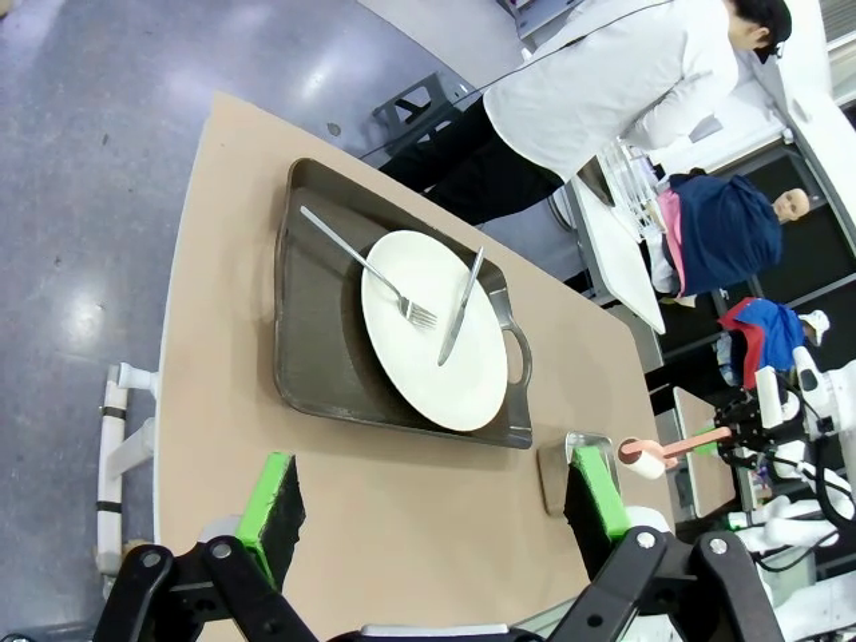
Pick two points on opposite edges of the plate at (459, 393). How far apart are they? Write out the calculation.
True span ≈ 25.3 cm
Opposite edges: (386, 234), (482, 426)
Apparent span = sqrt((482 - 386)^2 + (426 - 234)^2) = 215 px
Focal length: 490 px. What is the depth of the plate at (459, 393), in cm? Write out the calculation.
Distance = focal length * true span / apparent span = 490 * 25.3 / 215 = 57.7 cm
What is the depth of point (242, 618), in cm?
7.6
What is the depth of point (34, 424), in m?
0.812
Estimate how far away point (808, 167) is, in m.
3.322
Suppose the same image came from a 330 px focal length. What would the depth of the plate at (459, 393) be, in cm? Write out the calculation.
Distance = focal length * true span / apparent span = 330 * 25.3 / 215 = 38.8 cm
